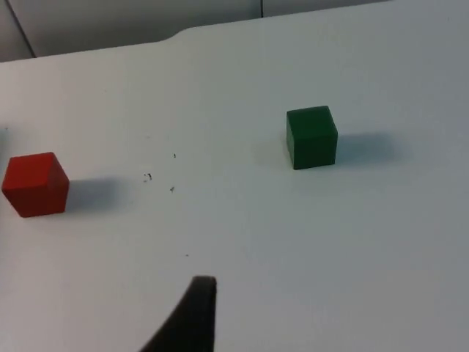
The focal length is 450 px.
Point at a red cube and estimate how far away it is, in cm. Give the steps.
Location: (36, 184)
Endpoints: (31, 155), (39, 215)
Span in the image = √((39 - 31)² + (215 - 155)²) = 61 px
Physical span ≈ 6.9 cm
Depth = focal length · physical span / span in the image = 450 · 6.9 / 61 = 50.9 cm
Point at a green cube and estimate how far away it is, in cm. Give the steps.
Location: (311, 137)
Endpoints: (307, 107), (316, 166)
Span in the image = √((316 - 307)² + (166 - 107)²) = 60 px
Physical span ≈ 6.9 cm
Depth = focal length · physical span / span in the image = 450 · 6.9 / 60 = 51.8 cm
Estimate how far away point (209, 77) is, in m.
0.66
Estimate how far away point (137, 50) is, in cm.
72.3
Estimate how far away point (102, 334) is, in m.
0.41
